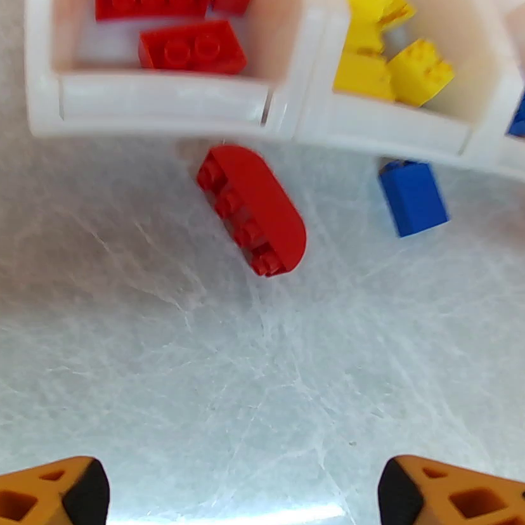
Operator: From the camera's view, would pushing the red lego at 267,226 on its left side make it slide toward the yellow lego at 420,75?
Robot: yes
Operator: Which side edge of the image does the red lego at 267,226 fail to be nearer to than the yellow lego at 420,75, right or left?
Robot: right
